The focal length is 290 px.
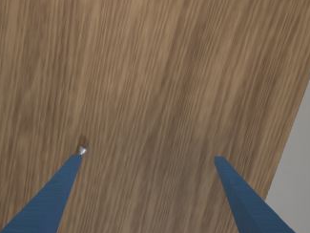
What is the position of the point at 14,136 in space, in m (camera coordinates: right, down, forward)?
(-0.175, 0.024, 0.362)

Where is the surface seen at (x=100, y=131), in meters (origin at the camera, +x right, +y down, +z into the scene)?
(-0.068, 0.018, 0.363)

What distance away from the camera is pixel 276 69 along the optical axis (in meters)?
0.345

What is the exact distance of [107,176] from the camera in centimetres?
38.2

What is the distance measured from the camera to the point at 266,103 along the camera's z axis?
358mm

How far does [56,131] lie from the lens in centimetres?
36.1

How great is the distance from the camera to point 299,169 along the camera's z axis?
1403 mm

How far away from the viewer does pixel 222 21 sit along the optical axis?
326 mm

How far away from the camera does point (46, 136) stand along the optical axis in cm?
36.3

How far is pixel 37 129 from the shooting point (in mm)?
360

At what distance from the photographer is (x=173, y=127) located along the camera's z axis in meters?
0.364

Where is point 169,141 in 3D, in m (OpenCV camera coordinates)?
(0.018, 0.031, 0.370)
